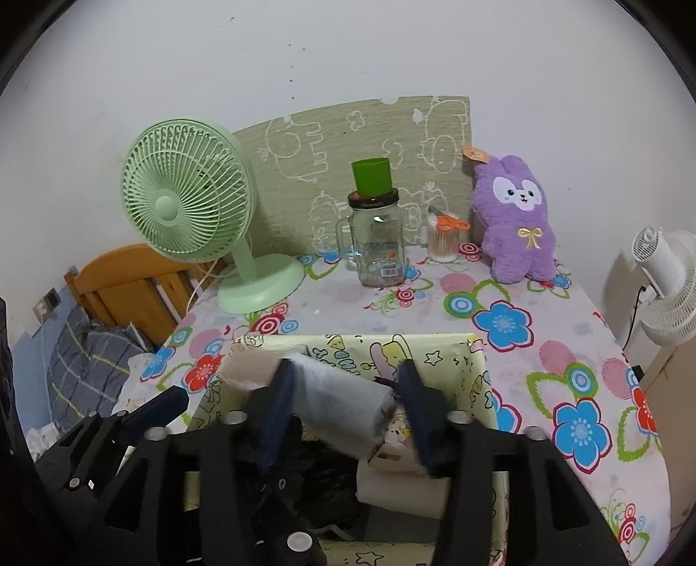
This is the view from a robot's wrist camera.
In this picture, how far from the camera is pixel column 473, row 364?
Approx. 16.0 centimeters

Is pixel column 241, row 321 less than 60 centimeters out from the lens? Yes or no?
Yes

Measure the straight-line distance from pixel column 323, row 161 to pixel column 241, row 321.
Approx. 30.8 centimeters

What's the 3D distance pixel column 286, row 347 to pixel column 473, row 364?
Approx. 13.7 centimeters

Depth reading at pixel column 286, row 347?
Approx. 20.2 centimeters

